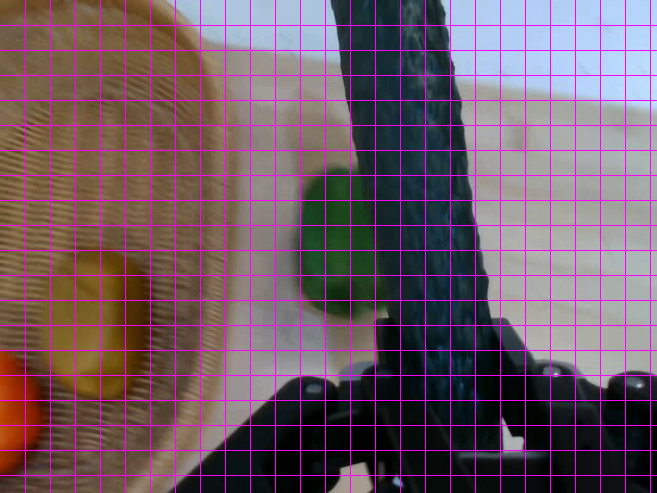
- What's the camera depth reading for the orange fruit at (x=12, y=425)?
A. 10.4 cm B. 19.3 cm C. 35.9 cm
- C.
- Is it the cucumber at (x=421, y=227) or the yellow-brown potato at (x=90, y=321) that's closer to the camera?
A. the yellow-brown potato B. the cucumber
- B.
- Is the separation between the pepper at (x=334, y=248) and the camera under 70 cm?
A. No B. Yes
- B.
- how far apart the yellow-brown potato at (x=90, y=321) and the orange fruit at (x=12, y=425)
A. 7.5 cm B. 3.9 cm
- A.
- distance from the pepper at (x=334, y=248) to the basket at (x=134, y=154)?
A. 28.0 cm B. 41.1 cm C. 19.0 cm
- C.
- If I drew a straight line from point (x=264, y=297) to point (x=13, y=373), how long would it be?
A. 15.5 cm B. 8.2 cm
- A.
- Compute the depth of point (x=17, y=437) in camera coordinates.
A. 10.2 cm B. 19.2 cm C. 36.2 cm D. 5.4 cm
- C.
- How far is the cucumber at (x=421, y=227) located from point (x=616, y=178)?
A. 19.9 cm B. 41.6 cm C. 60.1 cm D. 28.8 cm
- D.
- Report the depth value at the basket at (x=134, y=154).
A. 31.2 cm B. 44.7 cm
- B.
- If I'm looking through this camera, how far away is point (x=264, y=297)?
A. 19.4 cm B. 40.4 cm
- B.
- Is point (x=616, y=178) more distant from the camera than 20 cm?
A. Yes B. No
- A.
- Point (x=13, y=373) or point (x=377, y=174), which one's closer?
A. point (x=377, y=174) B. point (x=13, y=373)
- A.
